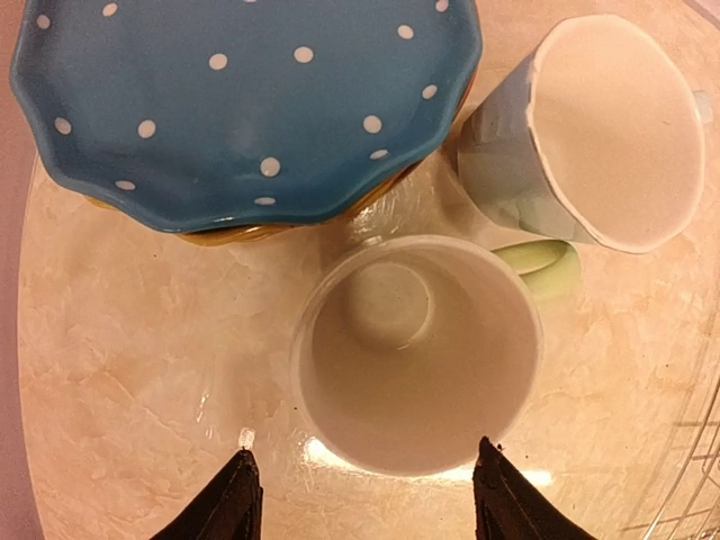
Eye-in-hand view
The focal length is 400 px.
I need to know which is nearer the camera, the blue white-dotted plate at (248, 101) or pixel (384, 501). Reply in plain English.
The blue white-dotted plate at (248, 101) and pixel (384, 501) differ in depth, and the closer of them is the blue white-dotted plate at (248, 101).

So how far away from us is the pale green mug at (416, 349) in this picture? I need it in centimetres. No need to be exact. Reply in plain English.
The camera sees the pale green mug at (416, 349) at a depth of 21 cm.

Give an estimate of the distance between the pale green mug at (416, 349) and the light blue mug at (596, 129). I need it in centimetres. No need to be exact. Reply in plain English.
Between the pale green mug at (416, 349) and the light blue mug at (596, 129), the distance is 14 cm.

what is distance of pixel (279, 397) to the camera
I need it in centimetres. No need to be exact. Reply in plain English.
The camera is separated from pixel (279, 397) by 22 cm.

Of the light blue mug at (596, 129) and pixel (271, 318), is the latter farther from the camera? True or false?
True

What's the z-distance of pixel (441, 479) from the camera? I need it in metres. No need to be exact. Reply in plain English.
Relative to the camera, pixel (441, 479) sits at a depth of 0.23 m.

